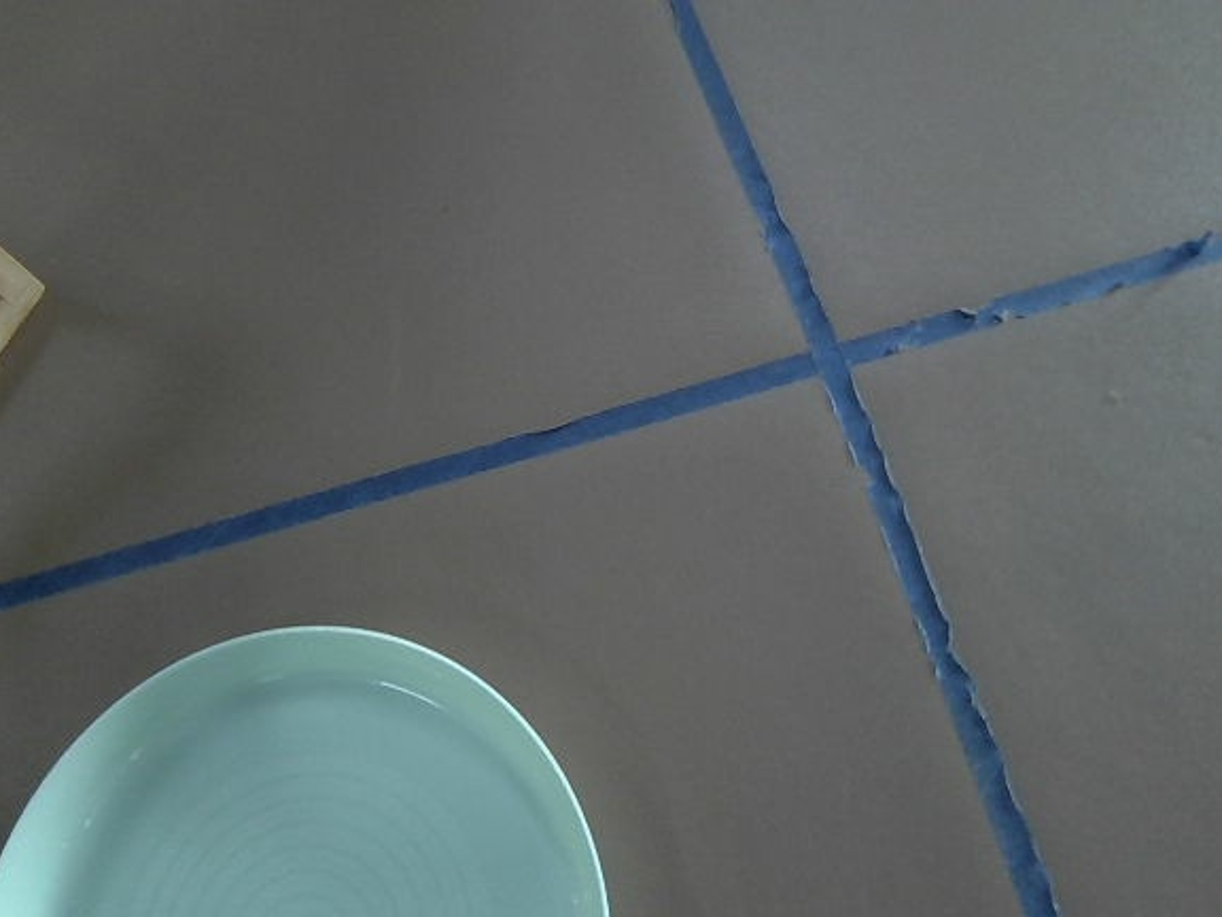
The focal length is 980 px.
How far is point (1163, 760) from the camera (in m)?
0.274
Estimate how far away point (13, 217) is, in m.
0.406
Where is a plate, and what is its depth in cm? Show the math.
Position in the image: (295, 850)
Endpoints: (18, 822), (586, 822)
Size in the image = 586 - 18 = 568 px
Physical size ≈ 17.3 cm
Distance = focal length × physical size / size in the image = 980 × 17.3 / 568 = 29.8 cm
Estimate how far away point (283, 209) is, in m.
0.388
